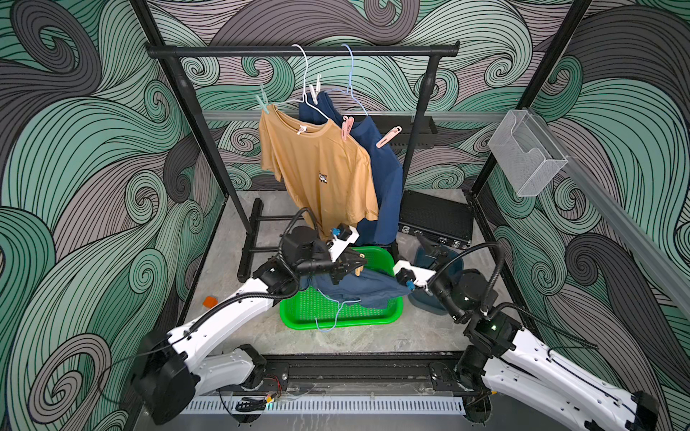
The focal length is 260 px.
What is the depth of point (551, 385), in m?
0.478
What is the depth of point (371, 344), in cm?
81.1
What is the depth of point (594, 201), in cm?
66.4
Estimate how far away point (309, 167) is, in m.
0.788
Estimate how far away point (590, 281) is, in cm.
70.9
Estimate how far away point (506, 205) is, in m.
1.062
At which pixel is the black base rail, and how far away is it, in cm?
(313, 373), 76.6 cm
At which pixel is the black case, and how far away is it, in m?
(450, 225), 1.033 m
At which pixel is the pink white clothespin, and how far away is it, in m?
(385, 139), 0.596 m
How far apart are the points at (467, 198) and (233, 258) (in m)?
1.070
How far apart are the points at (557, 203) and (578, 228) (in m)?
0.103
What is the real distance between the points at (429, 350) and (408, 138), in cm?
64.3
